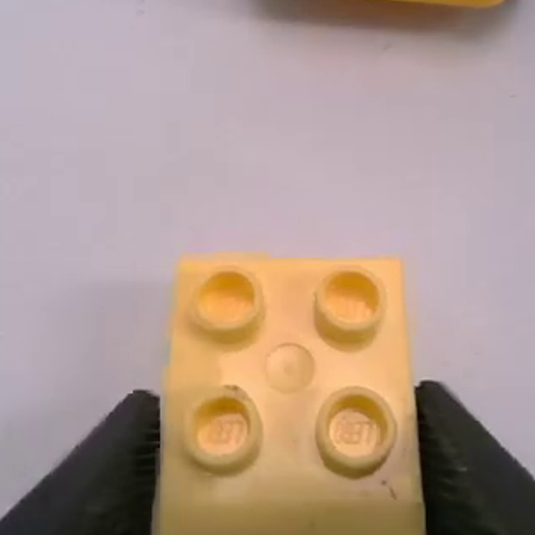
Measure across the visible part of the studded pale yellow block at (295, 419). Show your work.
Actual span: about 3.1 cm
Opposite edges: (162, 419), (414, 419)
Span in the image = 414 - 162 = 252 px
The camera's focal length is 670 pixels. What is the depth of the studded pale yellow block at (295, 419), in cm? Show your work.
Distance from the camera = focal length * actual span / span in the image = 670 * 3.1 / 252 = 8.2 cm
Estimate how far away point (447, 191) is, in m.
0.124
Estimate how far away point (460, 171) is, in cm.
12.6
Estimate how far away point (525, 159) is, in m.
0.127
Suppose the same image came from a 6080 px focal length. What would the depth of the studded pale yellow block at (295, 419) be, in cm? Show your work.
Distance from the camera = focal length * actual span / span in the image = 6080 * 3.1 / 252 = 74.8 cm
